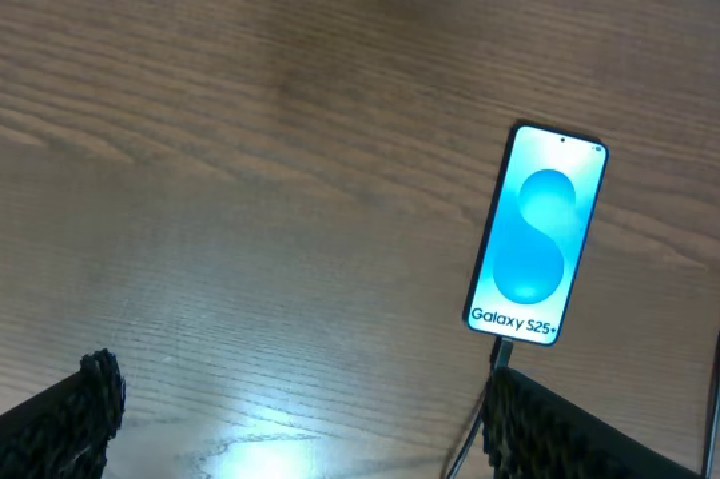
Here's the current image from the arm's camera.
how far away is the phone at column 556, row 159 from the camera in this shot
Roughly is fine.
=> approx. 32 cm
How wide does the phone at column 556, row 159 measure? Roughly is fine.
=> approx. 8 cm
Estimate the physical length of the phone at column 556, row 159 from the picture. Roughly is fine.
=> approx. 16 cm
